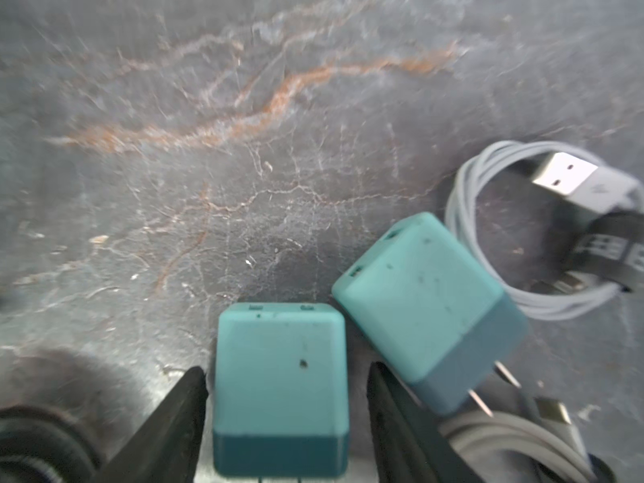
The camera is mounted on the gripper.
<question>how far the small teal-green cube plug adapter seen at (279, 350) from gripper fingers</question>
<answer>0.022 meters</answer>
